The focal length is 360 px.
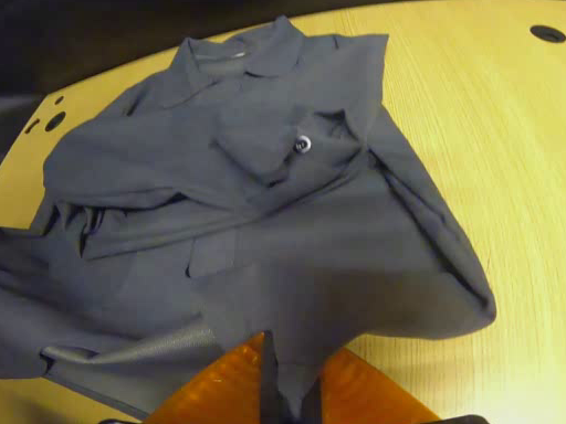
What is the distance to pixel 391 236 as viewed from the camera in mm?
256

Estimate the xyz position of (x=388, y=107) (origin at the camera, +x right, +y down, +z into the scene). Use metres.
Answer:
(0.109, -0.120, 0.338)

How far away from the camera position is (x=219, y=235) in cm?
29.9

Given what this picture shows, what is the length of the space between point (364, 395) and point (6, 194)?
0.634m

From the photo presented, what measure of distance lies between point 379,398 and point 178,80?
1.656 ft

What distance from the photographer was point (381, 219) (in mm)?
266

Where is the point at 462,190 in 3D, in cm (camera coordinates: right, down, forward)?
(14.7, -1.8, 26.3)

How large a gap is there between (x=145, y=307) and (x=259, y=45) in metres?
0.413

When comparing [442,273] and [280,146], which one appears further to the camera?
[280,146]

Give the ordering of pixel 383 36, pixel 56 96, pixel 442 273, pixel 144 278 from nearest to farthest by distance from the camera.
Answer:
1. pixel 442 273
2. pixel 144 278
3. pixel 383 36
4. pixel 56 96

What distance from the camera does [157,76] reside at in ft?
1.627

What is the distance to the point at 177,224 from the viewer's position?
0.986 feet

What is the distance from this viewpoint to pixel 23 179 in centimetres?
47.8

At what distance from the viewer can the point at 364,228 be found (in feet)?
0.874

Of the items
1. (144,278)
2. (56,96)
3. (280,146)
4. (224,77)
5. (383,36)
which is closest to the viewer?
(280,146)

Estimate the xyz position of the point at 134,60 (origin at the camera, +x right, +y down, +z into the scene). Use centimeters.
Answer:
(-28.6, -32.5, 57.7)

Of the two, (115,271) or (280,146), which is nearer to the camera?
(280,146)

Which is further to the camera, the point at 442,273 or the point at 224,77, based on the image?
the point at 224,77

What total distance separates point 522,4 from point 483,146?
378 mm

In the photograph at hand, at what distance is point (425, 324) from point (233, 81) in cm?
39.1

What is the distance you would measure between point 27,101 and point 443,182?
0.880 m

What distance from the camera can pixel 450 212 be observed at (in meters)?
0.239

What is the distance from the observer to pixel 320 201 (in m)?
0.292
